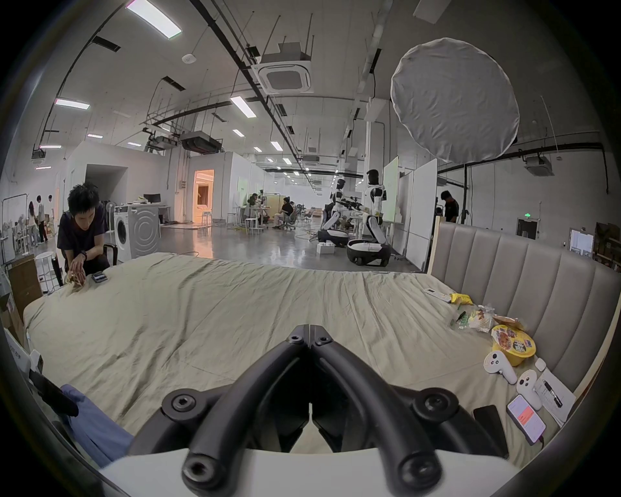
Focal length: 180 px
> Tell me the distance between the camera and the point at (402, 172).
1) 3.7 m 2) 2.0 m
1
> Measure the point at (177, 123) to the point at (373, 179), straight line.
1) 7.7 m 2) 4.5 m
1
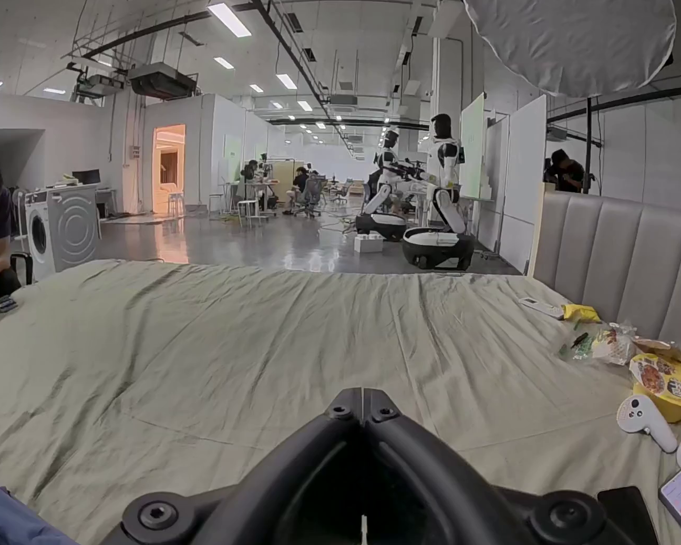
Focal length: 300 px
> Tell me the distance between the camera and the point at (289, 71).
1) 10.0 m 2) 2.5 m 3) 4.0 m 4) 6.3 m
4
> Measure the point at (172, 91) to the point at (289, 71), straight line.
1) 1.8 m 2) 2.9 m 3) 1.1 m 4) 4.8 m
2
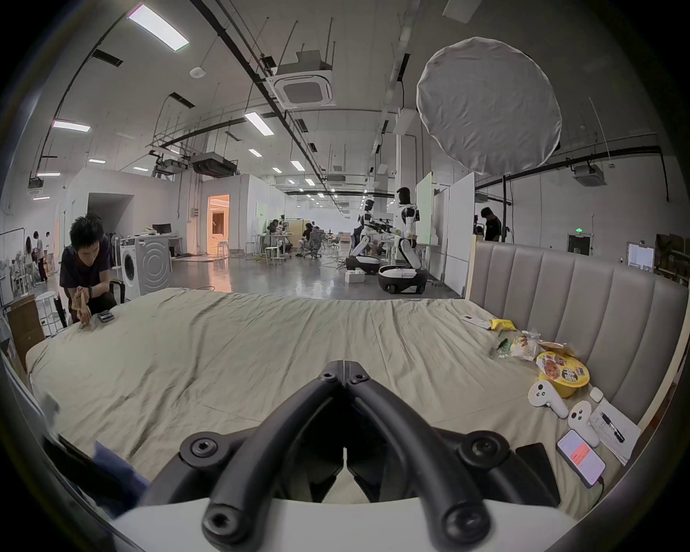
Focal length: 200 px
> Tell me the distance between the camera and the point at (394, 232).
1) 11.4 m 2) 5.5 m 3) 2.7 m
3
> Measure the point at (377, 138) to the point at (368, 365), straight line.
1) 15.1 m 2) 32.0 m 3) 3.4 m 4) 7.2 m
4
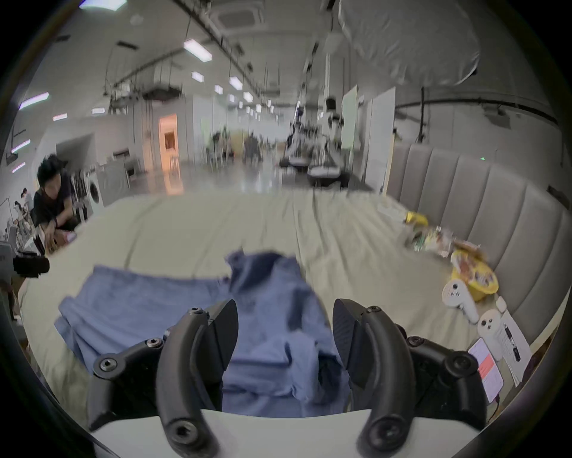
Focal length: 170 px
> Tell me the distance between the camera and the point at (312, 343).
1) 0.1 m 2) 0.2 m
2
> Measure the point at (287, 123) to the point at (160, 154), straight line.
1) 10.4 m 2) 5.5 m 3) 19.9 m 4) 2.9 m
2
